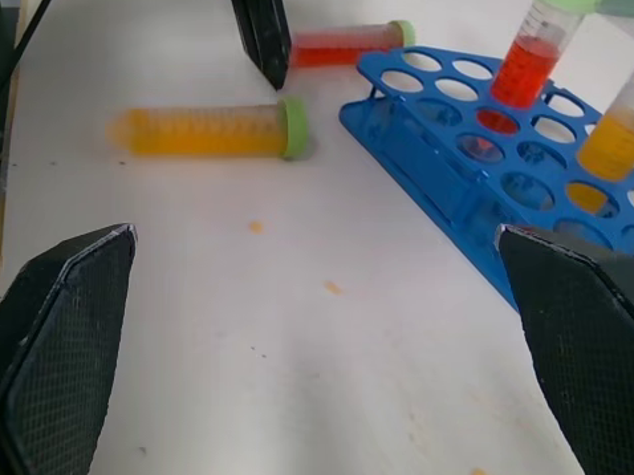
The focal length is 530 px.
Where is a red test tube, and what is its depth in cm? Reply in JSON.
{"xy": [344, 44], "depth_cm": 38.7}
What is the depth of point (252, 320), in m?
0.234
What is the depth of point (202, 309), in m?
0.235
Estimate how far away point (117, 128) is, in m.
0.313
